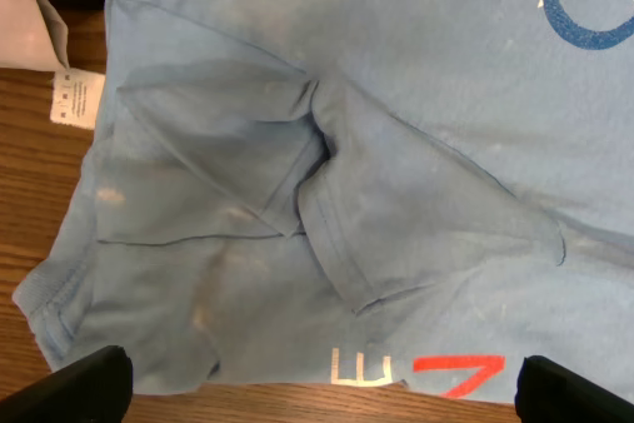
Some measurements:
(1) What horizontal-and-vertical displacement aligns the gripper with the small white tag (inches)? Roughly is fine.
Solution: 5 left, 2 up
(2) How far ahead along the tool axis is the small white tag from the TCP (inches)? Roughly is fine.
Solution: 5
